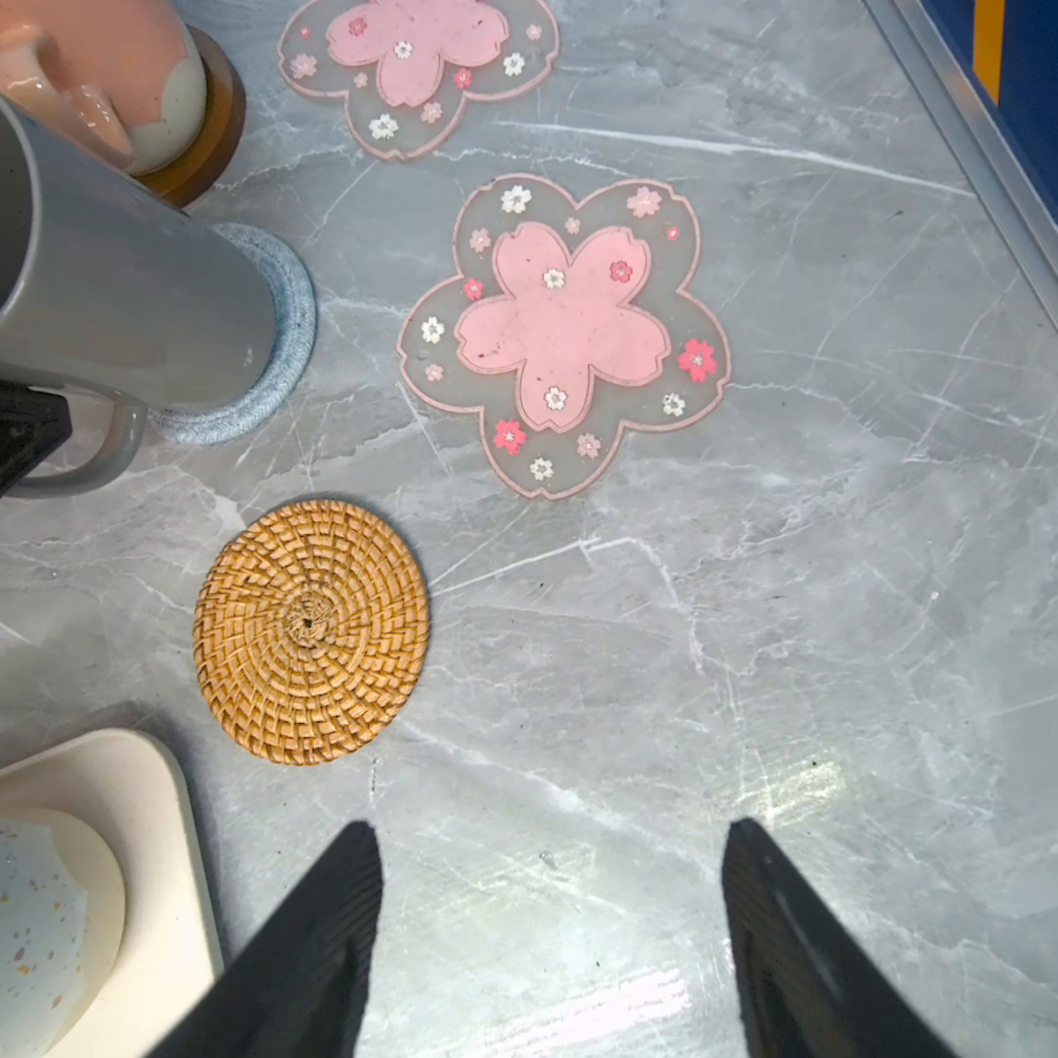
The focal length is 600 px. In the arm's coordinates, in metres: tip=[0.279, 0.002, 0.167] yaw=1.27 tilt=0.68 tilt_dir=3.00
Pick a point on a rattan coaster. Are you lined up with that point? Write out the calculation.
Rattan coaster: pixel (315, 604)
Going straight down, the gripper lands at: (593, 723)
Gap right in the picture ≈ -0.122 m
Gap up in the picture ≈ 0.047 m
Picture right, in the arm's axes = (cos(yaw), sin(yaw)) = (cos(1.27), sin(1.27)) = (0.296, 0.955)
Picture up, in the arm's axes = (-sin(yaw), cos(yaw)) = (-0.955, 0.296)
Move = gap right · picture right + gap up · picture up = -0.122 · (0.296, 0.955) + 0.047 · (-0.955, 0.296) = (-0.081, -0.103) m
New position = tip + move = (0.279, 0.002) + (-0.081, -0.103) = (0.198, -0.101) m
Length of the move = √((-0.081)² + (-0.103)²) = 0.131 m
Lined up (within 0.02 m)? 0.131 ≥ 0.02, so no
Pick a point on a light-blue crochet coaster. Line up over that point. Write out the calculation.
Light-blue crochet coaster: pixel (191, 428)
Going straight down, the gripper lands at: (593, 723)
Gap right in the picture ≈ -0.191 m
Gap up in the picture ≈ 0.126 m
Picture right, in the arm's axes = (cos(yaw), sin(yaw)) = (cos(1.27), sin(1.27)) = (0.296, 0.955)
Picture up, in the arm's axes = (-sin(yaw), cos(yaw)) = (-0.955, 0.296)
Move = gap right · picture right + gap up · picture up = -0.191 · (0.296, 0.955) + 0.126 · (-0.955, 0.296) = (-0.177, -0.145) m
New position = tip + move = (0.279, 0.002) + (-0.177, -0.145) = (0.102, -0.143) m
Length of the move = √((-0.177)² + (-0.145)²) = 0.229 m
Lined up to begin with (within 0.02 m)? 0.229 ≥ 0.02, so no
